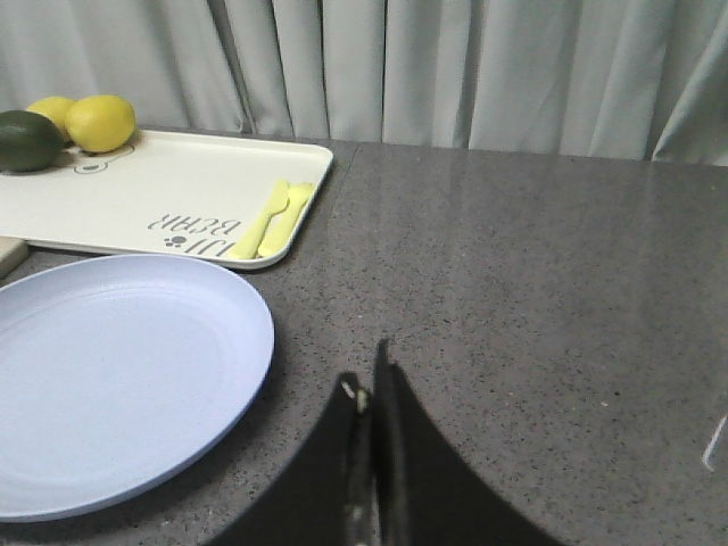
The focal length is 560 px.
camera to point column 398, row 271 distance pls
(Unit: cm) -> about 49.1cm
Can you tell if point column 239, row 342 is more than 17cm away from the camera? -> yes
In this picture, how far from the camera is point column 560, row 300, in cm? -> about 45.8cm
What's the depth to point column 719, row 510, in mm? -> about 306mm
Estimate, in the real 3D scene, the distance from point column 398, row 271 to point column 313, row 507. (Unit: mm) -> about 424mm
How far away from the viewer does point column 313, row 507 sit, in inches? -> about 2.7in
